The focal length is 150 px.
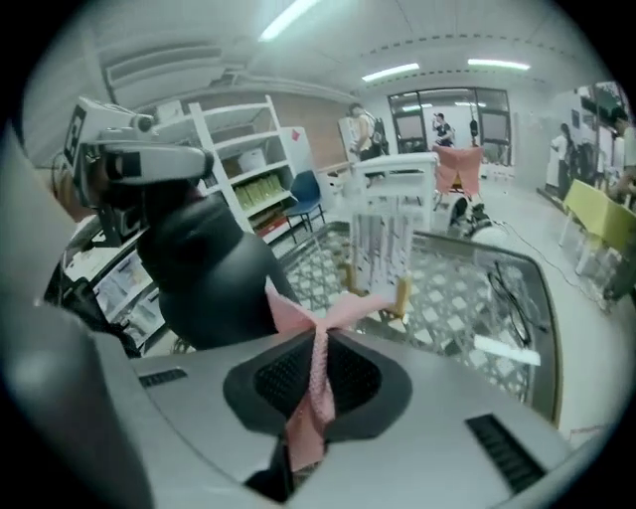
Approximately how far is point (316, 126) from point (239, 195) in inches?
100.52

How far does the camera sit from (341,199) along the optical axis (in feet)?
9.878

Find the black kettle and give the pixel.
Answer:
[203, 274]

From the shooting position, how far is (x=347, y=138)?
341.7cm

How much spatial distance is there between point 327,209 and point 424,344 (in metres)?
2.856

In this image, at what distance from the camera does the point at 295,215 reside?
1.685 meters

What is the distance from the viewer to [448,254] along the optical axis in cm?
27.4

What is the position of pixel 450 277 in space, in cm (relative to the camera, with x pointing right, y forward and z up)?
(24.0, 22.9, -4.2)

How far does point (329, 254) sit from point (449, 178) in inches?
77.45

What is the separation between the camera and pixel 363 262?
227mm

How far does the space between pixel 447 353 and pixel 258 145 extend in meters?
2.784

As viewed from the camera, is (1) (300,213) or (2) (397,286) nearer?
(2) (397,286)

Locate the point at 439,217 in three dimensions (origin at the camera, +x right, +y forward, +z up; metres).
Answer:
(1.483, 1.585, 0.485)

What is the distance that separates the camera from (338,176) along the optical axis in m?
2.560

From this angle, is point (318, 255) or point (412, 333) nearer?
point (412, 333)

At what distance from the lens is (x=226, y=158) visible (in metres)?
1.717

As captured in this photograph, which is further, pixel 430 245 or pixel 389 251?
pixel 430 245

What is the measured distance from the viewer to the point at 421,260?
286 millimetres
